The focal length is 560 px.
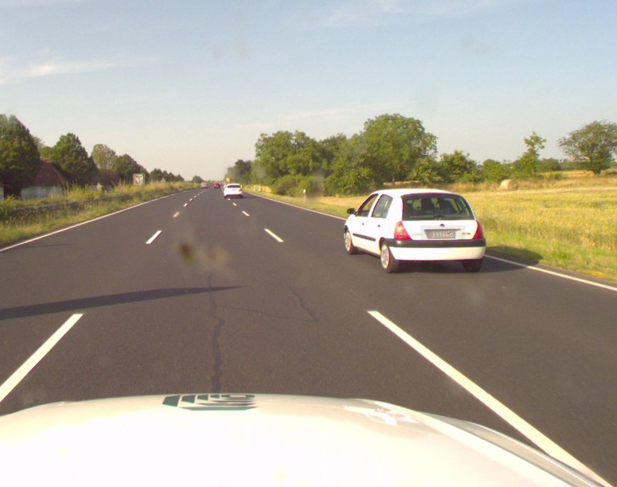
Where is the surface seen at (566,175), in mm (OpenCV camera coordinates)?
(35258, -9968, 87501)

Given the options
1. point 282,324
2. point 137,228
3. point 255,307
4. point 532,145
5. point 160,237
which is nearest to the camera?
point 282,324

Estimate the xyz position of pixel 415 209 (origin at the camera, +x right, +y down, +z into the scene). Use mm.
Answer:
(1536, -546, 9035)

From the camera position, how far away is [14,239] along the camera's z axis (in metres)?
14.8

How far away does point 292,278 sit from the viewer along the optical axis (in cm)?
929

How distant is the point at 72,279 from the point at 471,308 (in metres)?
6.02

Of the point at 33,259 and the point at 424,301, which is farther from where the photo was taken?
the point at 33,259

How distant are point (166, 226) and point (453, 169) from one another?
212ft

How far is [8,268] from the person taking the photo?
9977 millimetres

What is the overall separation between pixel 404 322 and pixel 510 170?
251ft

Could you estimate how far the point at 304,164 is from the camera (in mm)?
77992

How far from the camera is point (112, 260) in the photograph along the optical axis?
1105 centimetres

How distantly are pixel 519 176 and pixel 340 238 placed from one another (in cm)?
7587

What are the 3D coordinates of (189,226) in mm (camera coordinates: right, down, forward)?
(-4434, -624, 20169)

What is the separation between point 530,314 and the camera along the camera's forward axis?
23.3 feet

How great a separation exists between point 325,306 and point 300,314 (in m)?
0.55

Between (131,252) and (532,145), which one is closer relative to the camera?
(131,252)

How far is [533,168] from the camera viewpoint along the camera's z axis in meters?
79.9

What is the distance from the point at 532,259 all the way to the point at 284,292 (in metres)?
5.84

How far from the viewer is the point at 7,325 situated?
587 centimetres

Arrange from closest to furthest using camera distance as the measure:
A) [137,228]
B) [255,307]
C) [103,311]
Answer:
[103,311] → [255,307] → [137,228]

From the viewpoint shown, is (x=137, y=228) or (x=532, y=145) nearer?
(x=137, y=228)

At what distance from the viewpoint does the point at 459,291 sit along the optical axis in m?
8.45
